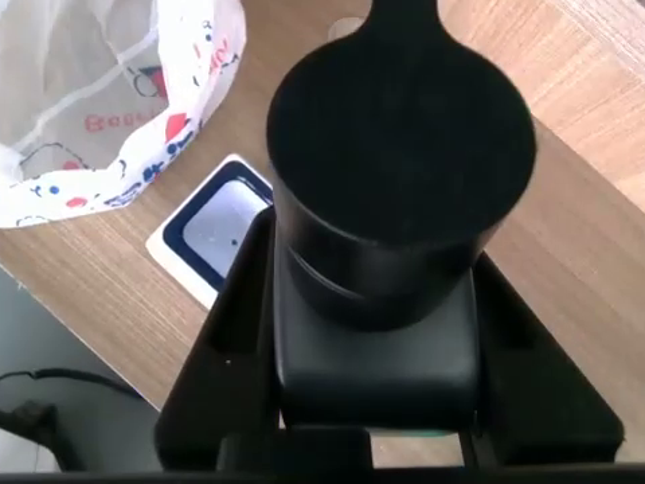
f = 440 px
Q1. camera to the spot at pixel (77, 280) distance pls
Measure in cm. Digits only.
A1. 38.8

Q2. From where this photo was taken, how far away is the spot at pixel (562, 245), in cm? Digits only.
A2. 47.5

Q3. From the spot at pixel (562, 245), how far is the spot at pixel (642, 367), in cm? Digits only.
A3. 15.4

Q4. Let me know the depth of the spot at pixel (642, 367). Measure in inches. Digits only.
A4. 18.4

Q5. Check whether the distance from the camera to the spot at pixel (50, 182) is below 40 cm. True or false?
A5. true

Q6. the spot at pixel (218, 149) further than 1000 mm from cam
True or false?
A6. false

